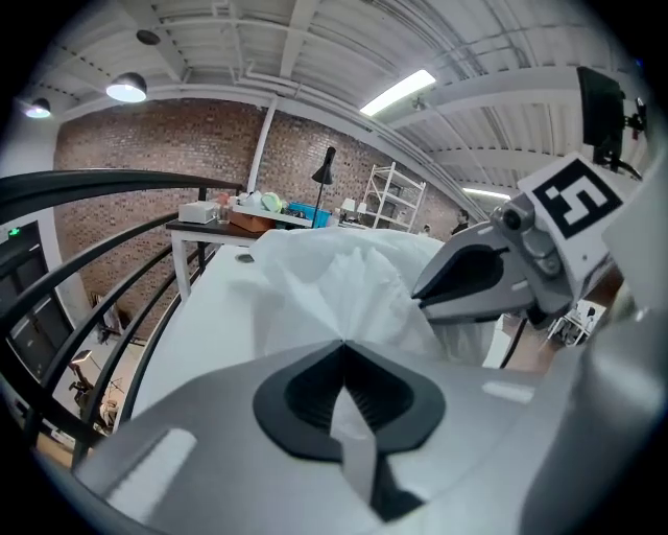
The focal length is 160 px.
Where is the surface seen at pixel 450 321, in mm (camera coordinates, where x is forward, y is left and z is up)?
(117, -98, -51)

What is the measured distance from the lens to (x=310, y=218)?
108.3 cm

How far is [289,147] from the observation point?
2291 millimetres

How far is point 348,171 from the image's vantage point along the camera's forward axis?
111.11 inches

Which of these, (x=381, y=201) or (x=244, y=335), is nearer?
(x=244, y=335)

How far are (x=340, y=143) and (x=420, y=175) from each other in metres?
2.16

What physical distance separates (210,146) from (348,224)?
264.3cm

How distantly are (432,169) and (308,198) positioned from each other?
3070 mm

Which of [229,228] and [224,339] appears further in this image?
[229,228]

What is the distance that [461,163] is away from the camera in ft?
8.12

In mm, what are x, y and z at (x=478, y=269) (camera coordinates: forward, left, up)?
(126, -139, -6)

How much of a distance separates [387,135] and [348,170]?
101.3cm

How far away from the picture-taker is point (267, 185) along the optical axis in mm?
2417

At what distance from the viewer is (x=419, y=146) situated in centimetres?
301.0

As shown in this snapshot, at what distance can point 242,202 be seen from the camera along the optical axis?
25.06 inches

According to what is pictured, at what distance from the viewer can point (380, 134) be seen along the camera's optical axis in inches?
97.86

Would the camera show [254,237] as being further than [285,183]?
No

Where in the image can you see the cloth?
(334, 282)
